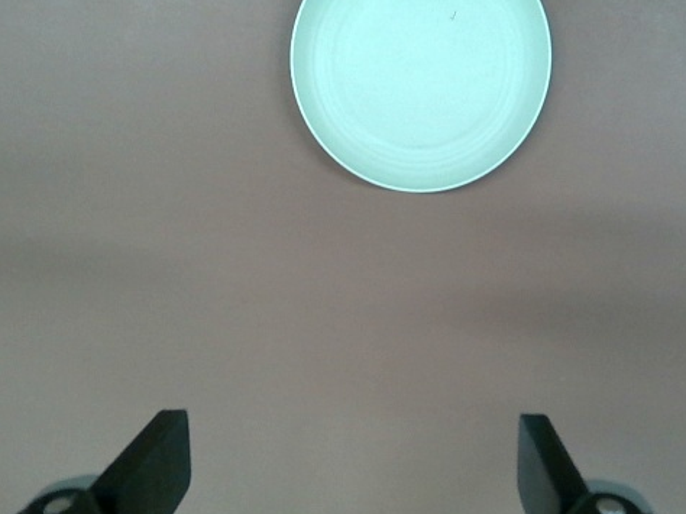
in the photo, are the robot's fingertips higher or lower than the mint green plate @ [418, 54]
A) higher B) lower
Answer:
B)
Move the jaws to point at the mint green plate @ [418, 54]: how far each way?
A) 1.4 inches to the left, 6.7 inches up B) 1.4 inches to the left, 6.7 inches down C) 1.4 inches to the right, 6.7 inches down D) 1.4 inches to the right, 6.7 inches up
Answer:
D)
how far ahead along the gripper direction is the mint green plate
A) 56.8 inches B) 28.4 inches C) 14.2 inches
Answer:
C)
